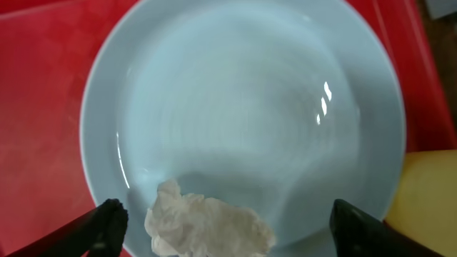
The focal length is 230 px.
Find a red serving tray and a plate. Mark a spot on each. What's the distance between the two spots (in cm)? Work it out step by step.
Red serving tray: pixel (53, 33), depth ≈ 12.7 cm
Plate: pixel (243, 104), depth ≈ 14.6 cm
Difference in the image plane ≈ 11.4 cm
Depth difference = 14.6 − 12.7 = 1.9 cm
Total distance = √(difference in the image plane² + depth difference²) = √(11.4² + 1.9²) = 11.6 cm
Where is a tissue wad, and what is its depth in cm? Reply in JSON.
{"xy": [197, 227], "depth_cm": 11.2}
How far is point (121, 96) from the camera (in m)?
0.132
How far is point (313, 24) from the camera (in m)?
0.145
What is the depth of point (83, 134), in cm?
12.2
